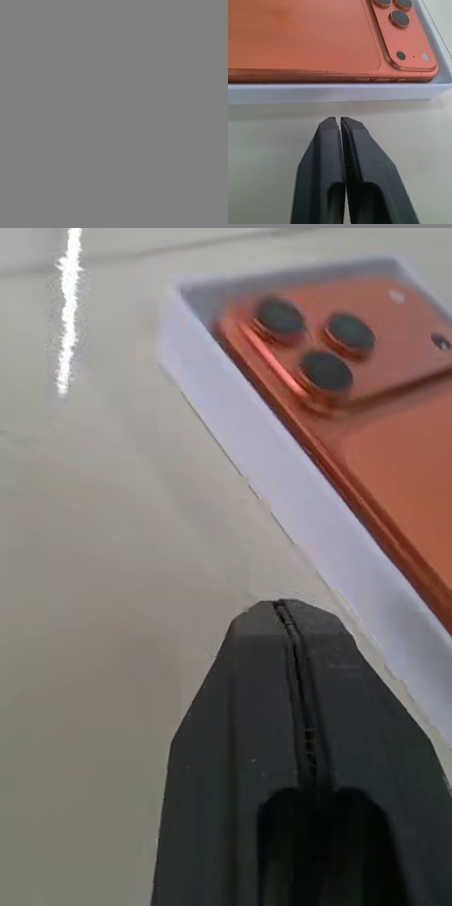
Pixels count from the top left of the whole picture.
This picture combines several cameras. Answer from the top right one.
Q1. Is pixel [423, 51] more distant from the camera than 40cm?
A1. No

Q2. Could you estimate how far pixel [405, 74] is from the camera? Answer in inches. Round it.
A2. 5in

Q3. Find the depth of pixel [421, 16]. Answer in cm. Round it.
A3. 18cm

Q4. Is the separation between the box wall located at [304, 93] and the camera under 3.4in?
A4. No

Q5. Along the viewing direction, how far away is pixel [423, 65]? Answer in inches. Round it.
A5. 6in

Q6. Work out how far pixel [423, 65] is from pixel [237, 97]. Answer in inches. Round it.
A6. 5in

